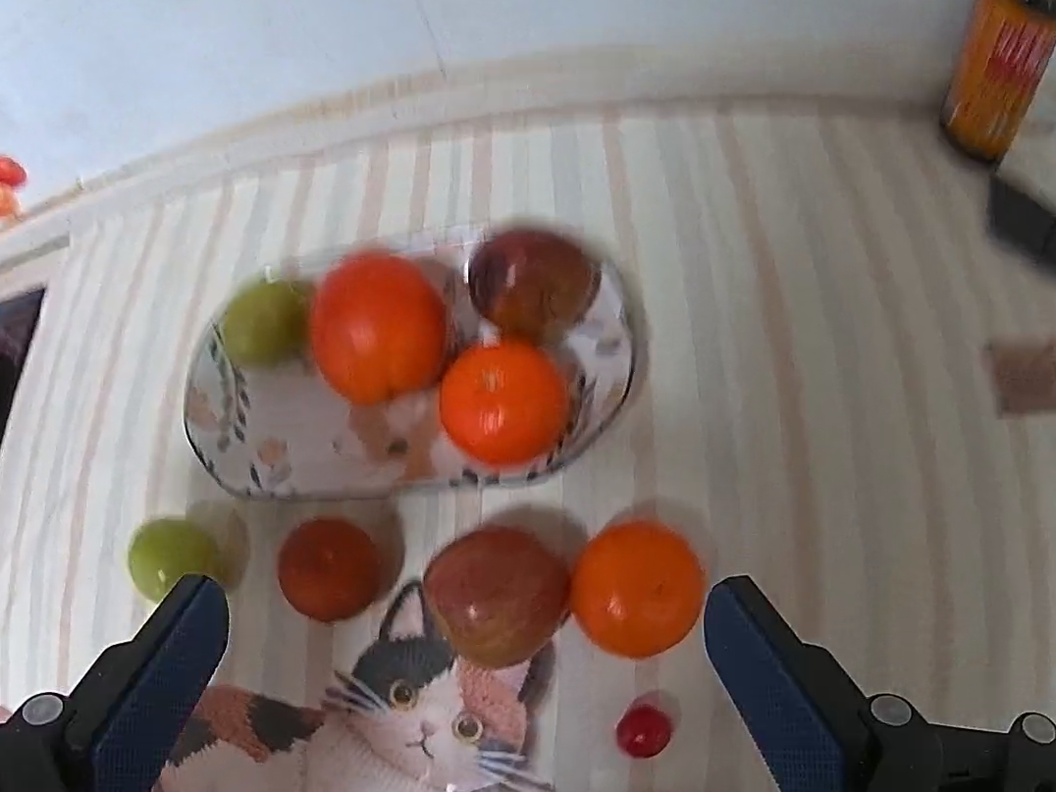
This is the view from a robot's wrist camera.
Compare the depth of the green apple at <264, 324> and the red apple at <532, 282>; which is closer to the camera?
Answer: The red apple
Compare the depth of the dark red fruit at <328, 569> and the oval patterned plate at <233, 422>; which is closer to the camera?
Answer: The dark red fruit
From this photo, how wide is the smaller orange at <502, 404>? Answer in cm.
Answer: About 6.4 cm
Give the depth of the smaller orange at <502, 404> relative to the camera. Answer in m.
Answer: About 0.281 m
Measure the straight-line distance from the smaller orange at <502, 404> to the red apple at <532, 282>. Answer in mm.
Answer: About 63 mm
